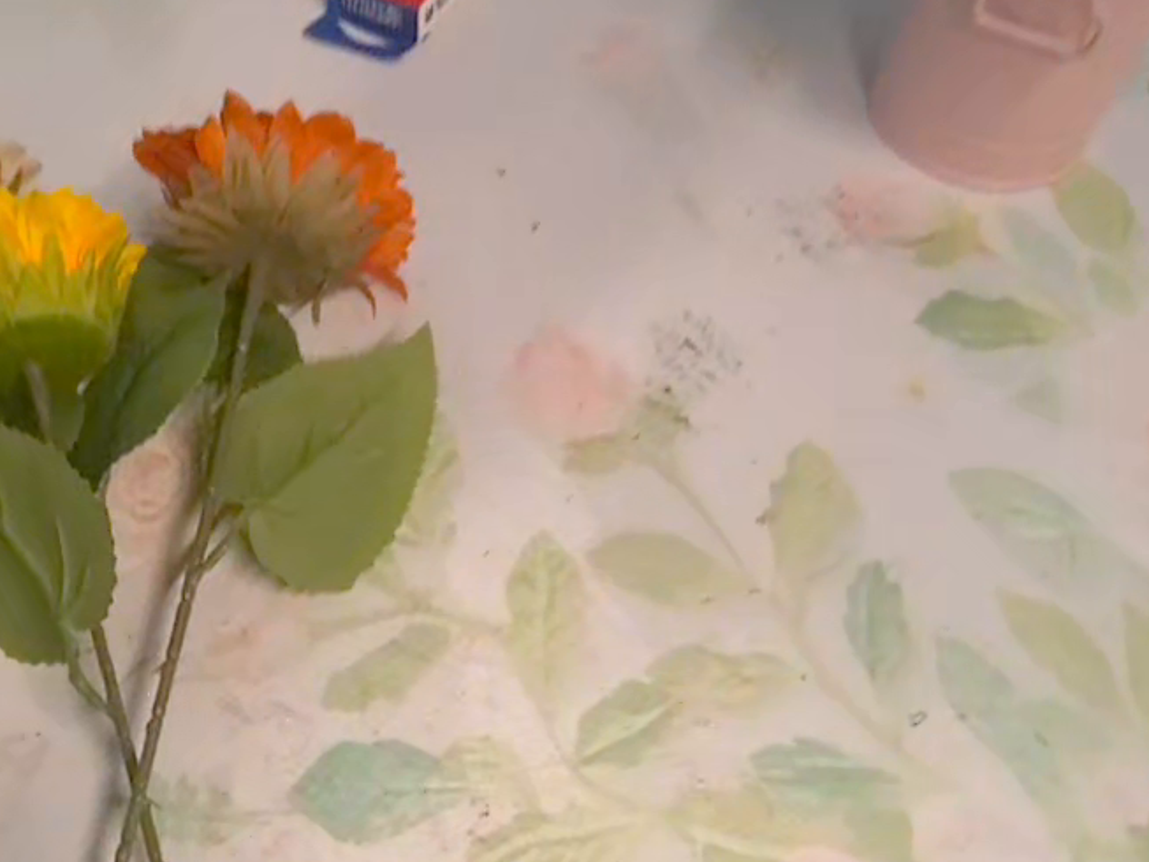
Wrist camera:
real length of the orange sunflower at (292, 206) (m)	0.086
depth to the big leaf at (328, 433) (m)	0.393
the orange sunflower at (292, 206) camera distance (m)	0.388
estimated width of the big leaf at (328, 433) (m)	0.064
